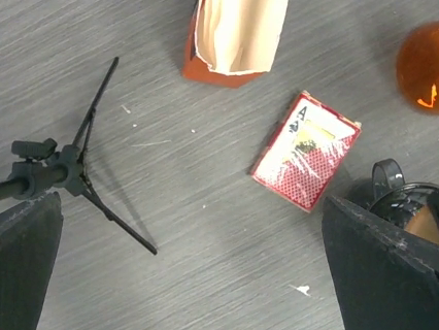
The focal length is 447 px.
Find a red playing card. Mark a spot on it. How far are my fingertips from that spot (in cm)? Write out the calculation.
Where the fingertips would meet: pixel (190, 202), depth ≈ 14.9 cm
Red playing card: pixel (305, 149), depth ≈ 41.1 cm
Forward = object depth - fingertip depth = 41.1 - 14.9 = 26.2 cm
Right of the fingertips ≈ 10.2 cm
Down from the fingertips ≈ -1.7 cm
Total distance = √(forward² + right² + down²) = √(26.2² + 10.2² + (-1.7)²) = 28.2 cm
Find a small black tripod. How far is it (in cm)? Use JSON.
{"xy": [60, 172], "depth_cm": 35.0}
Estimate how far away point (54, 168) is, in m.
0.35
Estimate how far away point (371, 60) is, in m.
0.43
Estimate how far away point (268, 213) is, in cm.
43.3
